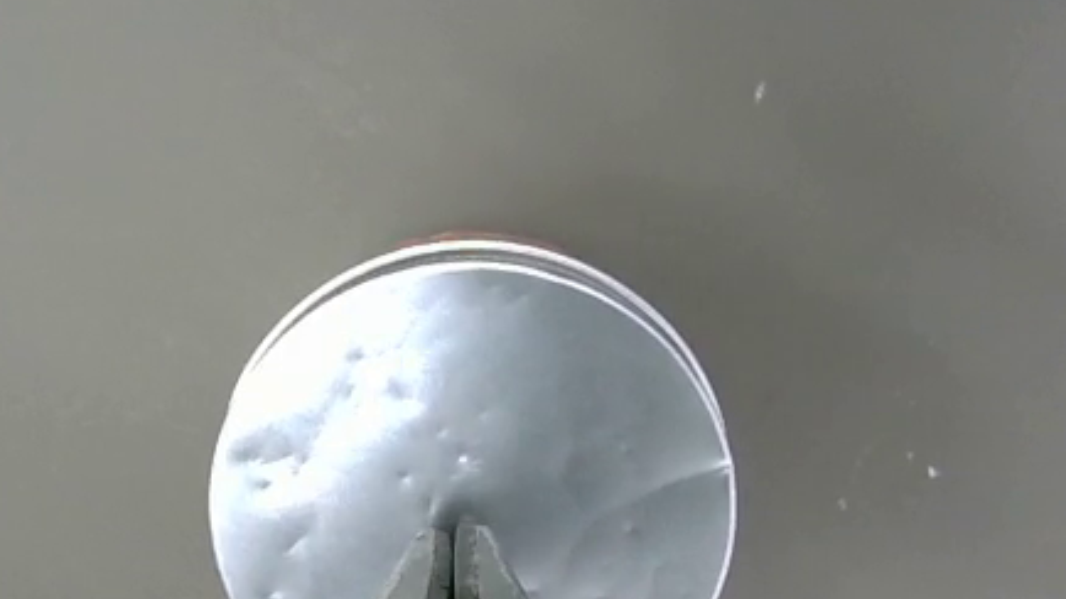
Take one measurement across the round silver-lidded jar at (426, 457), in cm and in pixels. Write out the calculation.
Actual size ≈ 7.8 cm
Edge pixels: (217, 444), (732, 477)
Size in pixels = √((732 − 217)² + (477 − 444)²) = 516 px
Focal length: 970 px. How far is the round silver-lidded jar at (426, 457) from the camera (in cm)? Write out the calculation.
Depth = focal length × actual size / size in pixels = 970 × 7.8 / 516 = 14.7 cm
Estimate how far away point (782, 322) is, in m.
0.207
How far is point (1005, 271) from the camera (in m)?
0.205
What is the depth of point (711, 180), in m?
0.200
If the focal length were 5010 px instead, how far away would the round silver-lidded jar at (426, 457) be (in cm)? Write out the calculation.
Depth = focal length × actual size / size in pixels = 5010 × 7.8 / 516 = 75.7 cm
